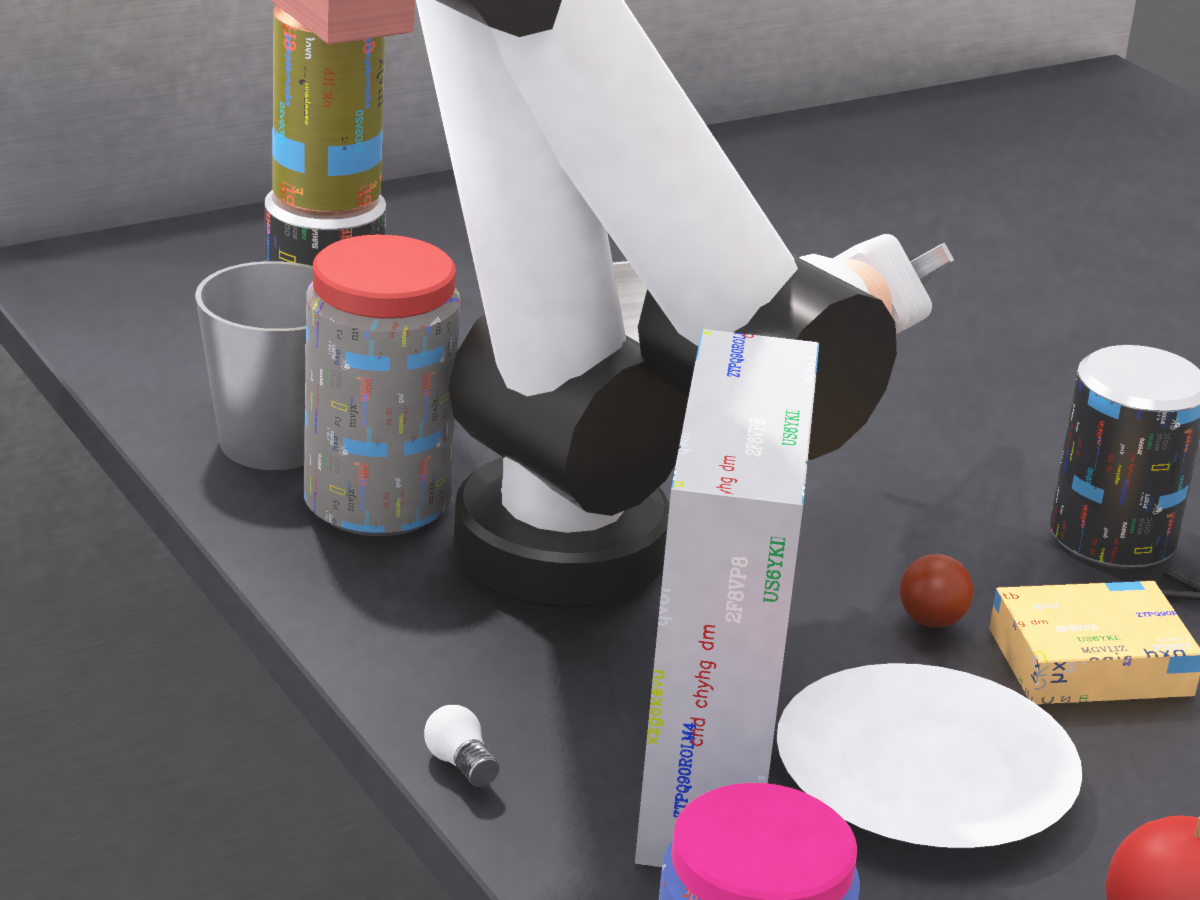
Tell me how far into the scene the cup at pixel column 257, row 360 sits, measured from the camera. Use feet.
The cup at pixel column 257, row 360 sits about 4.6 feet away.
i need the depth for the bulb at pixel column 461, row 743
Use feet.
4.0 feet from the camera.
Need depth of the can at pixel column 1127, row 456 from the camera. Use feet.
4.6 feet.
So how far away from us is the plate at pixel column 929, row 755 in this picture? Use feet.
I'd say 4.1 feet.
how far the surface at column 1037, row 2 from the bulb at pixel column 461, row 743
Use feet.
Best guess: 3.7 feet.
